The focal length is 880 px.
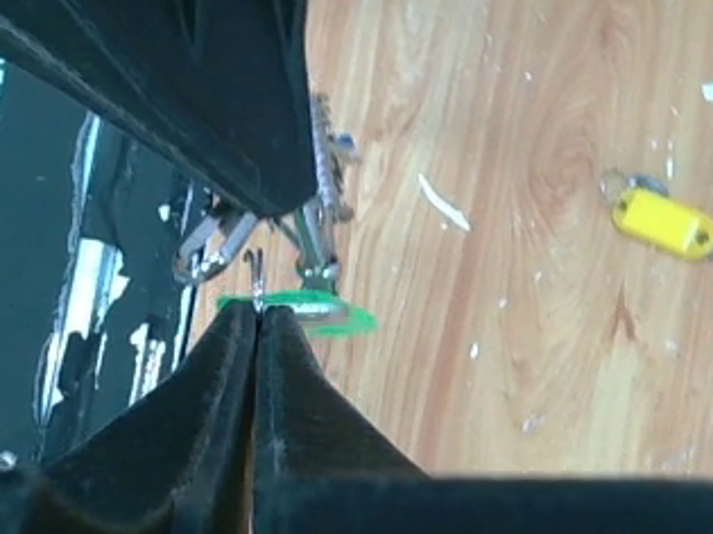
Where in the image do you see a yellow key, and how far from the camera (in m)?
(662, 222), 0.415 m

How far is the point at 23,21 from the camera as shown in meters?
0.105

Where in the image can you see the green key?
(318, 317)

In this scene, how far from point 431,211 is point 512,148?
49 mm

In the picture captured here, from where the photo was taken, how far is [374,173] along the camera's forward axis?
16.85 inches

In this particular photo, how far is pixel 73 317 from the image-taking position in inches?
17.18

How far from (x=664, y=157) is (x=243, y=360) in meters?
0.352

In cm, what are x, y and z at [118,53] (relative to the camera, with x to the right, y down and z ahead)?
(-3.0, -2.7, 11.0)

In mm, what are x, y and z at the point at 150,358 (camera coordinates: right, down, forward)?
(-103, 45, 436)

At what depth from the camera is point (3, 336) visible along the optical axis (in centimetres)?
43.8

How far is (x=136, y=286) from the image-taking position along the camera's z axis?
43.5cm

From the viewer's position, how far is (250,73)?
0.136m

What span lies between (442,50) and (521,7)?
0.043 m

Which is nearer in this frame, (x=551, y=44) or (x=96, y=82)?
(x=96, y=82)

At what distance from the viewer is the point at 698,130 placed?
421mm

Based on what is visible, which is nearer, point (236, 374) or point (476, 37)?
point (236, 374)

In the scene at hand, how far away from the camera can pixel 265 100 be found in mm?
140

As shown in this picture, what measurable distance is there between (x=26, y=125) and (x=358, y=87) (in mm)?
170
